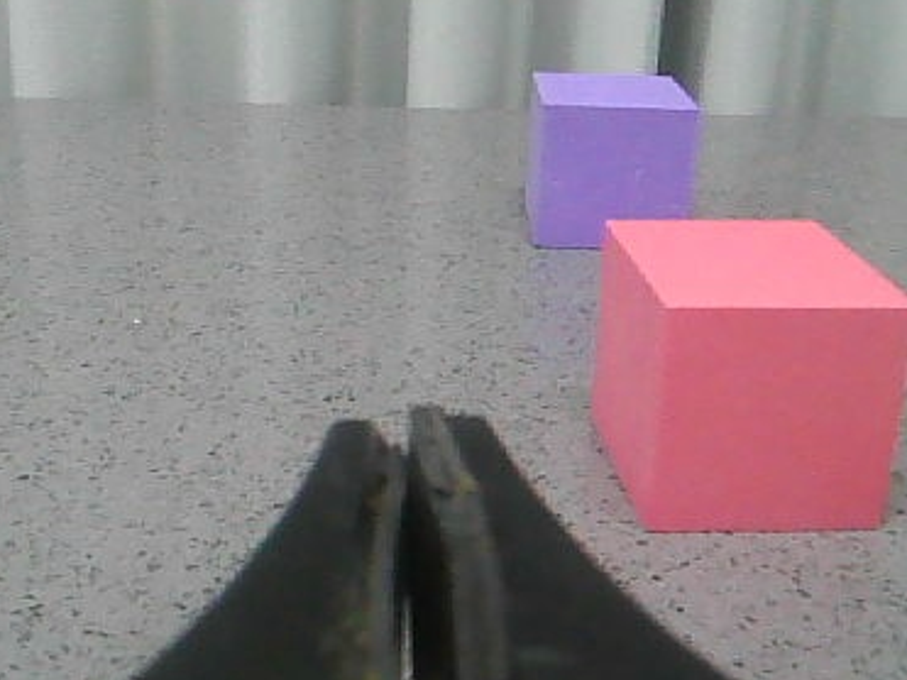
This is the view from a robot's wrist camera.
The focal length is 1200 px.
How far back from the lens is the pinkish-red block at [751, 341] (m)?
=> 0.279 m.
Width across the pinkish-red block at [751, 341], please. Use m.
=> 0.082 m.
